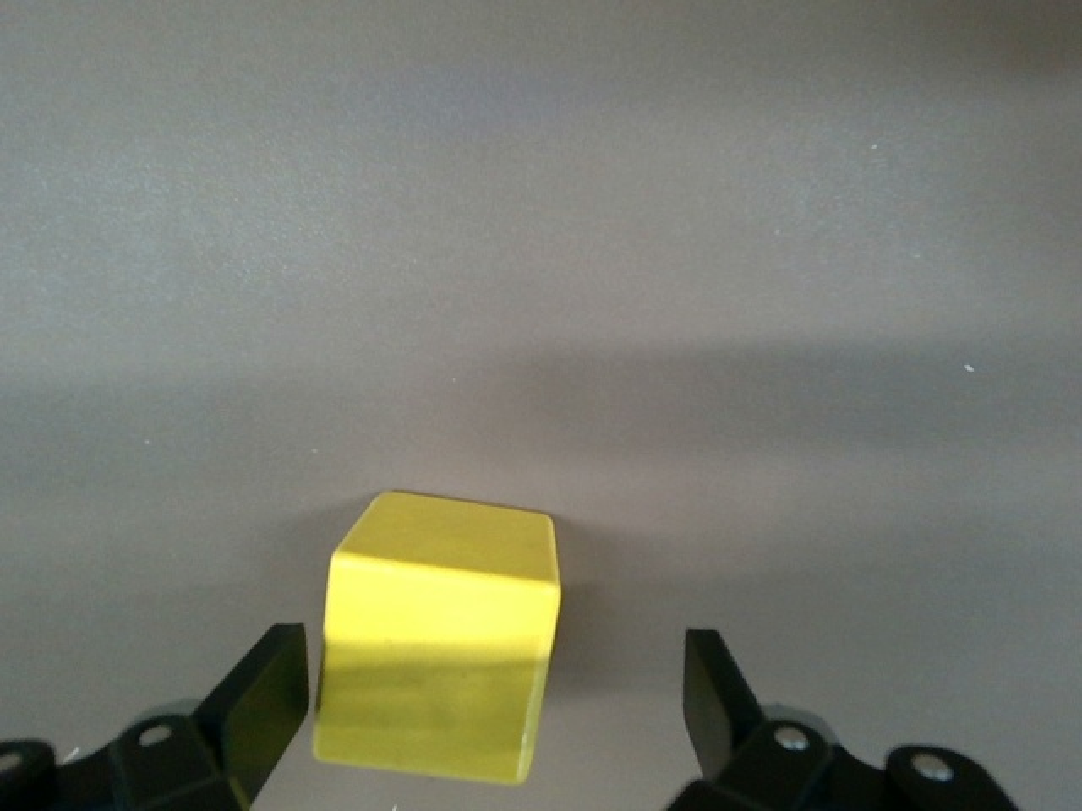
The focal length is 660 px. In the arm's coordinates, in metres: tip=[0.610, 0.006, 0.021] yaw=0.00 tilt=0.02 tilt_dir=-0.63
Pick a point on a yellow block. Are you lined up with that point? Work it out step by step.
Yellow block: at (443, 649)
Going straight down, the gripper lands at: (502, 646)
Offset right in the image ≈ -0.012 m
Offset up in the image ≈ 0.009 m
Image right, in the arm's axes = (cos(yaw), sin(yaw)) = (cos(0.00), sin(0.00)) = (1.000, 0.000)
Image up, in the arm's axes = (-sin(yaw), cos(yaw)) = (0.000, 1.000)
Move = offset right × image right + offset up × image up = -0.012 × (1.000, 0.000) + 0.009 × (0.000, 1.000) = (-0.012, 0.009) m
New position = tip + move = (0.610, 0.006) + (-0.012, 0.009) = (0.598, 0.015) m
Length of the move = √((-0.012)² + 0.009²) = 0.015 m
Lined up (within 0.02 m)? 0.015 < 0.02, so yes
